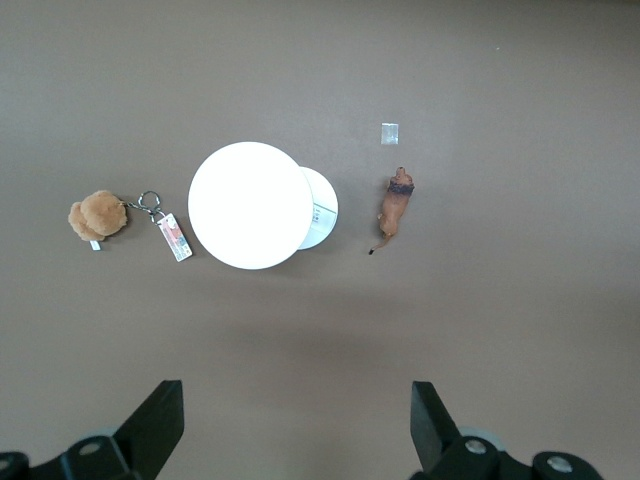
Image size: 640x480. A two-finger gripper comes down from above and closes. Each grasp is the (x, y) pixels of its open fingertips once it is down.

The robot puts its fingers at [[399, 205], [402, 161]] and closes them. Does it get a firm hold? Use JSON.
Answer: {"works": false, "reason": "slips"}

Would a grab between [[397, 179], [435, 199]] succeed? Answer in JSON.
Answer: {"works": false, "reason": "finger_hits_object"}

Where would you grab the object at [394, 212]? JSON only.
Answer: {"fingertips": [[375, 201], [411, 210]]}

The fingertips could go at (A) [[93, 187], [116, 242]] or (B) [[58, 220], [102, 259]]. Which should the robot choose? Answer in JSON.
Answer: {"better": "A", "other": "misses"}

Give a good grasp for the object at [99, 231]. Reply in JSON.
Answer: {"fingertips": [[81, 193], [124, 236]]}

